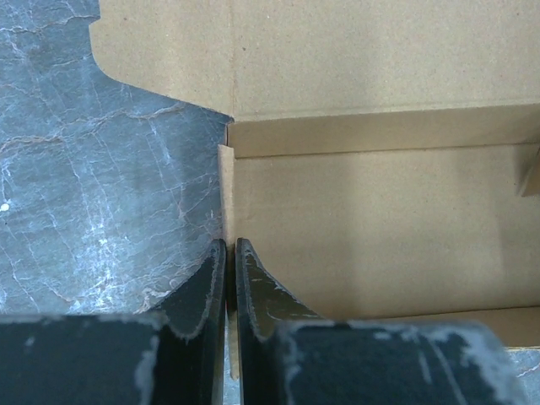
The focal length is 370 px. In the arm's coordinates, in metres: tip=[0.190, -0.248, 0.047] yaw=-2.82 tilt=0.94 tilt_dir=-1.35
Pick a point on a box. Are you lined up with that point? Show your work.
Box: at (397, 101)
Spot straight below the gripper: (222, 244)
Error right in the picture ≈ 0.061 m
Error up in the picture ≈ 0.056 m
Picture right, in the arm's axes = (cos(yaw), sin(yaw)) = (cos(-2.82), sin(-2.82)) = (-0.949, -0.316)
Picture up, in the arm's axes = (-sin(yaw), cos(yaw)) = (0.316, -0.949)
Move = error right × picture right + error up × picture up = 0.061 × (-0.949, -0.316) + 0.056 × (0.316, -0.949) = (-0.040, -0.072) m
Goal = tip + move = (0.190, -0.248) + (-0.040, -0.072) = (0.150, -0.320) m
Distance to move = √((-0.040)² + (-0.072)²) = 0.082 m
Lined up (within 0.02 m)? 0.082 ≥ 0.02, so no
